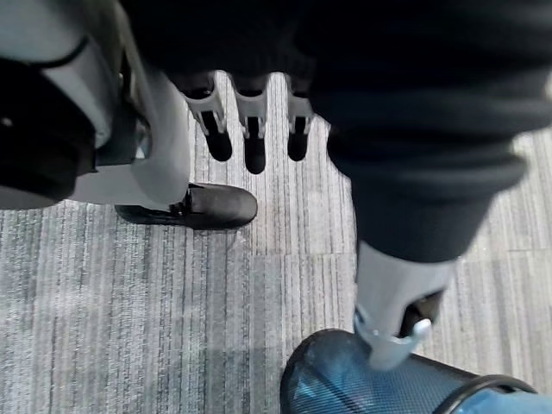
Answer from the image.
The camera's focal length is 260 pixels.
Query: Point x=261, y=315 and point x=535, y=223: how much farther off is the second one in centimeters?
Result: 23.2 centimeters.
Query: Point x=91, y=129 and point x=506, y=315: how much farther off is the second one in centimeters?
Result: 46.6 centimeters.
Query: how far away is point x=359, y=308 from the camera in this shot
In centimeters, please.
Result: 8.2 centimeters.
Query: Work out how far point x=535, y=223 is from point x=261, y=315. In centimeters, please.
Result: 67.9 centimeters.
Query: 12 centimeters — is point x=358, y=291 closer than that to the camera? (yes/no)
Result: Yes.
Query: How far does the camera sit from point x=215, y=69 in centimeters?
Result: 7.1 centimeters.
